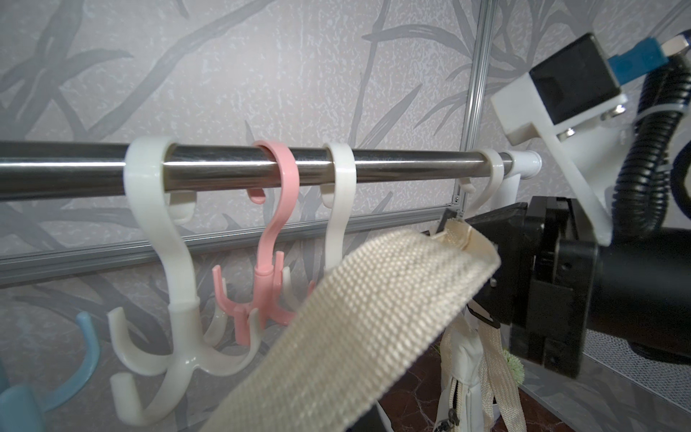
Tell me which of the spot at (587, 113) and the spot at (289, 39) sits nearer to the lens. When the spot at (587, 113) and the spot at (289, 39) are compared by distance to the camera, the closer is the spot at (587, 113).
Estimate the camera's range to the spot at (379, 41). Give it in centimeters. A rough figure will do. The camera's distance to the spot at (379, 41) comes out to 56 cm.
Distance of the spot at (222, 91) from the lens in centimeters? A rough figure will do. The spot at (222, 91) sits 43 cm from the camera.
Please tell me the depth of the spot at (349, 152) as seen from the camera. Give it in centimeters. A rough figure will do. The range from the camera to the spot at (349, 152) is 15 cm.
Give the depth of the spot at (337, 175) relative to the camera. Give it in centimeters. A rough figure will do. In this image, the depth of the spot at (337, 175) is roughly 15 cm.
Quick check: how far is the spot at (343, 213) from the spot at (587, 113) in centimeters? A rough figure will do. The direct distance between the spot at (343, 213) and the spot at (587, 113) works out to 13 cm.
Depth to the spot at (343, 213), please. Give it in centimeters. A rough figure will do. From the look of it, the spot at (343, 213) is 16 cm from the camera.
